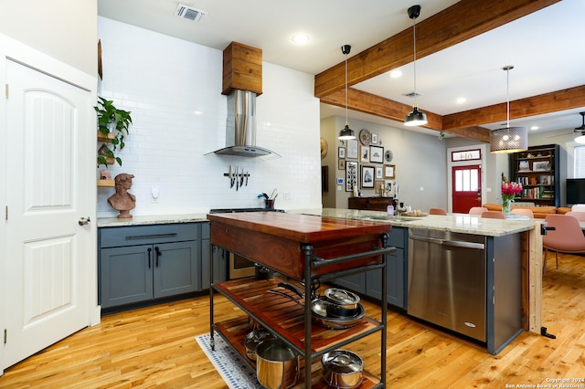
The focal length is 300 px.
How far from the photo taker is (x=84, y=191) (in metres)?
2.46

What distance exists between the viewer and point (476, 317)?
2.16 metres

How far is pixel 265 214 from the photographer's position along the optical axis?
2.22m

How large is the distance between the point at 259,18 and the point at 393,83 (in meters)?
2.62

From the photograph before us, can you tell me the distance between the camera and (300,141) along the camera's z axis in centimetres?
450

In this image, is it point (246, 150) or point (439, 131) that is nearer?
point (246, 150)

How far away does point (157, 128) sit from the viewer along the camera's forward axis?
11.2ft

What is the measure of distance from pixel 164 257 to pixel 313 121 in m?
2.94

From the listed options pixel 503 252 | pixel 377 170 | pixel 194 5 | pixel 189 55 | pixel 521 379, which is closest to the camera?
pixel 521 379

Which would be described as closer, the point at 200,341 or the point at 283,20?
the point at 200,341

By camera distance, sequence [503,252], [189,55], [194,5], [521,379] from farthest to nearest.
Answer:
[189,55] → [194,5] → [503,252] → [521,379]

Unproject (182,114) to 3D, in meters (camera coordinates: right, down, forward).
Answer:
(-1.32, -0.96, 3.56)

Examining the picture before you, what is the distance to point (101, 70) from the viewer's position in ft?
9.62

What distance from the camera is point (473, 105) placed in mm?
6020

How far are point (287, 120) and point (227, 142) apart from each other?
1.06 meters

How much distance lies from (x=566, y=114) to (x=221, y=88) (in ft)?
23.0

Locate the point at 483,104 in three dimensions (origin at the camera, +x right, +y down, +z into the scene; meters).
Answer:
(3.82, -1.80, 5.96)

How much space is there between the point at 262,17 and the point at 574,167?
863 centimetres

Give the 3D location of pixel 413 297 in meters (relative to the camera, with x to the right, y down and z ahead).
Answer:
(1.06, 0.90, 2.60)

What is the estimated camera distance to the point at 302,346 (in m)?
1.29

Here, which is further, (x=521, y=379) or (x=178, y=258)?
(x=178, y=258)

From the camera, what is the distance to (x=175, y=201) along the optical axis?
3488 millimetres

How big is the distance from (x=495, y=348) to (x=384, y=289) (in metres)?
1.31
